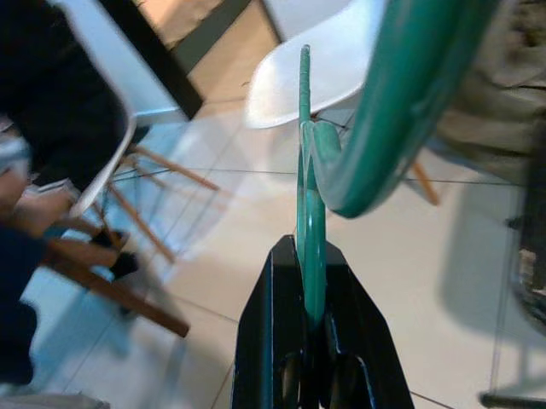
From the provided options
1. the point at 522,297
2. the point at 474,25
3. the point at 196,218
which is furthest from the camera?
the point at 196,218

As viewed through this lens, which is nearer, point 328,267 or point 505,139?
point 328,267

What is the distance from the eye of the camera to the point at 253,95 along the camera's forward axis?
85.2 centimetres

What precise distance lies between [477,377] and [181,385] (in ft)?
2.176

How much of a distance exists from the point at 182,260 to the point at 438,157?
0.844 metres

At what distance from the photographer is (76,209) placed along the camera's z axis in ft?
3.514

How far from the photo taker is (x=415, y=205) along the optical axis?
0.895 metres

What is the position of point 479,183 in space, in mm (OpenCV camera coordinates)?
(518, -34, 854)

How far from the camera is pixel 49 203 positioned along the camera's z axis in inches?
37.44

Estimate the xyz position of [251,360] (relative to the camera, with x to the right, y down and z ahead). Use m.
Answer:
(-0.004, 0.030, 0.062)

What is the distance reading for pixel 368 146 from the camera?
5.6cm

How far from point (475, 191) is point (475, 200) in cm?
2.7

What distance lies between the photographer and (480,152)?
31.41 inches

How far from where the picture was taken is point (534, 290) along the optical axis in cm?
36.9

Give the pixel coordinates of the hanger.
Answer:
[309, 214]

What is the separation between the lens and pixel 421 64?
5.2cm

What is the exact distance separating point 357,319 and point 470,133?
0.845 m

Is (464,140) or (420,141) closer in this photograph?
(420,141)
